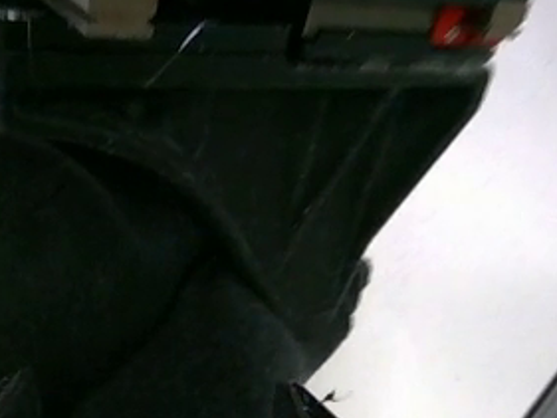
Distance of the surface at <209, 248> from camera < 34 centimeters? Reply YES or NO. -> YES
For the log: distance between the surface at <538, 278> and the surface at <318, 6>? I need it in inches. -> Estimated: 8.4 inches.
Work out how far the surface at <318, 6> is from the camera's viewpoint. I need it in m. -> Maybe 0.123 meters.
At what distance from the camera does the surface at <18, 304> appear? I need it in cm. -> The camera is 16.7 centimeters from the surface at <18, 304>.
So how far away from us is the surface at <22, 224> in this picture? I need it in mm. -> It's 164 millimeters away.
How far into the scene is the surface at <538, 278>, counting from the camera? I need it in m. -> The surface at <538, 278> sits about 0.308 meters away.
